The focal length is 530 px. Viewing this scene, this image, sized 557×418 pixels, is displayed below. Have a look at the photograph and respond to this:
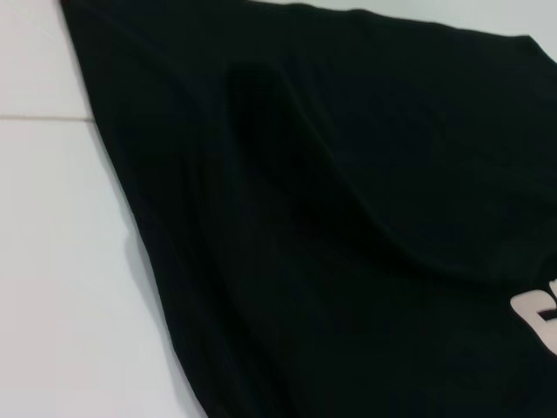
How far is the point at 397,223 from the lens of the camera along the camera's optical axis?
30.8cm

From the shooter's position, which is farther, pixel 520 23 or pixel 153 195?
pixel 520 23

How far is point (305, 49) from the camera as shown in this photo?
0.434 m

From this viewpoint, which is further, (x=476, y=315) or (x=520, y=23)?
(x=520, y=23)

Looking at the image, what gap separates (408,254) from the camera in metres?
0.285

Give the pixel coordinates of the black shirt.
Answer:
(348, 218)

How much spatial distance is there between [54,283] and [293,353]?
0.337 ft

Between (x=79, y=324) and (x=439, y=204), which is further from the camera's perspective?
(x=439, y=204)

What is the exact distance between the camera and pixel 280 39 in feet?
1.416

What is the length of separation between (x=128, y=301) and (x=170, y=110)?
13.4 cm

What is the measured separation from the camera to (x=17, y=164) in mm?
260

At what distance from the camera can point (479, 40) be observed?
567mm

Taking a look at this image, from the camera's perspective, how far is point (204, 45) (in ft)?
1.245

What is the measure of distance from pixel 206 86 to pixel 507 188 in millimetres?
218

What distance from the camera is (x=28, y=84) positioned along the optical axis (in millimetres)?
301

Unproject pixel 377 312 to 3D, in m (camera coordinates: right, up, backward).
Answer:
(0.051, -0.049, -0.257)

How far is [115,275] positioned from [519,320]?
0.684 feet

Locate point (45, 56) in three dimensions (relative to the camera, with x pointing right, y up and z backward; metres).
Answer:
(-0.138, 0.095, -0.325)
